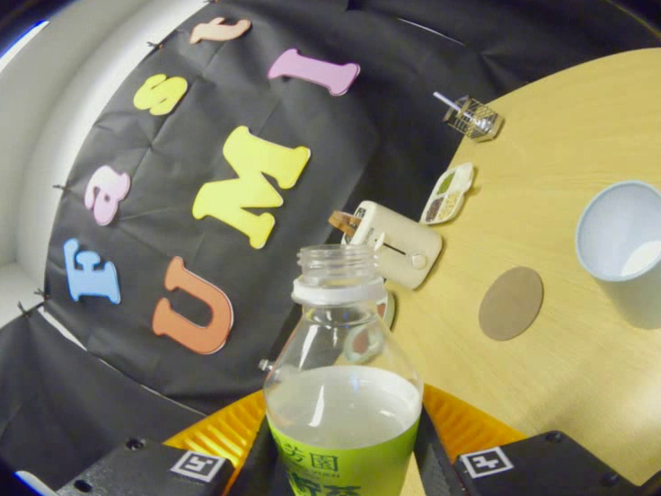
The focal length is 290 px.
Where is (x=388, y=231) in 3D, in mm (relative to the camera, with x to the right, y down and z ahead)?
(100, -34, 498)

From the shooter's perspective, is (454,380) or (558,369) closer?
(558,369)

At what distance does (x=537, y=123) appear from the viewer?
1.386 feet

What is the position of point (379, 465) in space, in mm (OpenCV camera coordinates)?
(17, 91, 75)

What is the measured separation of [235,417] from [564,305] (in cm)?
31.2

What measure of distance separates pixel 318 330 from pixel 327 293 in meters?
0.016

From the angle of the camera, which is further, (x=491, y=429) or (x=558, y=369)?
(x=558, y=369)

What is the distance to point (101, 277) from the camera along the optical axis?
33.76 inches

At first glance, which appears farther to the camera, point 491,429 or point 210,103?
point 210,103

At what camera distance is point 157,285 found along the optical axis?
85.2cm

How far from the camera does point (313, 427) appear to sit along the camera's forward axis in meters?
0.079

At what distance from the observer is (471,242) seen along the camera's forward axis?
18.79 inches

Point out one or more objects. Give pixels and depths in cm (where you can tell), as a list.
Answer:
- bottle [344,407]: 8.2 cm
- cup [640,250]

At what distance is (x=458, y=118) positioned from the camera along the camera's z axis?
0.568m

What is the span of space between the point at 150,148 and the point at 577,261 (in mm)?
1183

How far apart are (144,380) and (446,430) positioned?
3.718ft

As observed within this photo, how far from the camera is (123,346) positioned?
821 millimetres

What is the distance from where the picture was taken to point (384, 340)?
0.098 metres
